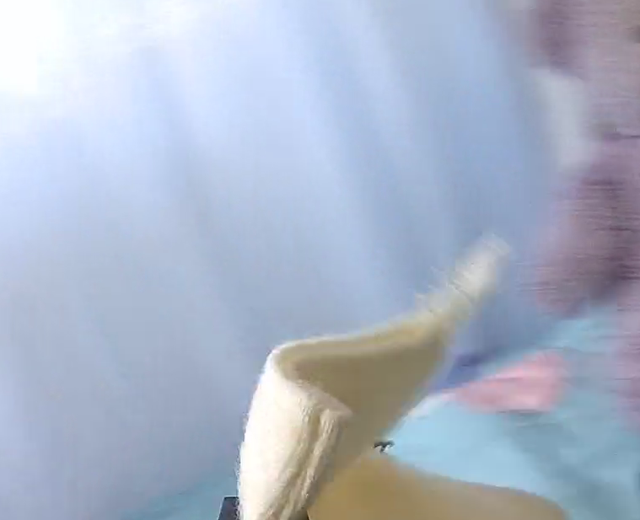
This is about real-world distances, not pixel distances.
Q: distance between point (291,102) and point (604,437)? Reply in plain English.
distance from point (291,102) to point (604,437) is roughly 34.6 cm

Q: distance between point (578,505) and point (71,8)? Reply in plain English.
distance from point (578,505) to point (71,8) is roughly 49.0 cm

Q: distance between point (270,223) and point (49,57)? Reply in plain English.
distance from point (270,223) to point (49,57) is roughly 23.0 cm

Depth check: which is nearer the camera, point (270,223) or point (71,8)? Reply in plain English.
For point (270,223) versus point (71,8), closer to the camera is point (71,8).

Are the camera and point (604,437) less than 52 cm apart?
Yes

